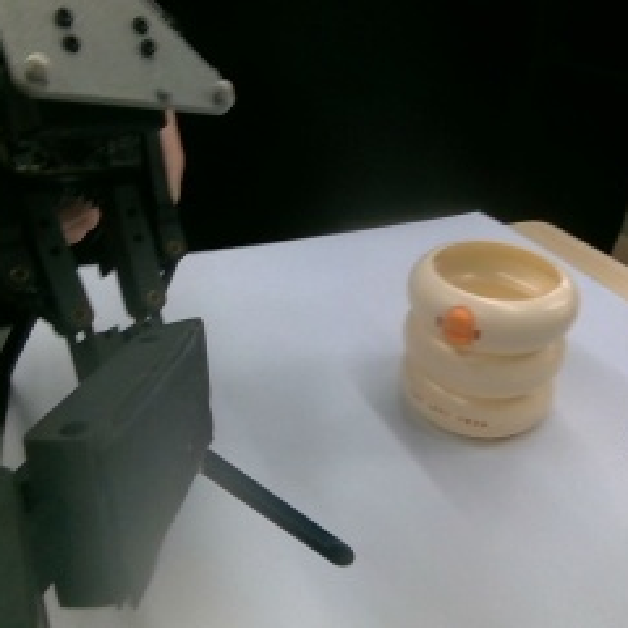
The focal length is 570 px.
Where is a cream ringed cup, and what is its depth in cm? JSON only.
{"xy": [488, 338], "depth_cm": 31.1}
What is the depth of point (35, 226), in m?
0.184
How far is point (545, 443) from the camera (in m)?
0.357
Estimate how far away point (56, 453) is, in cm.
6.3
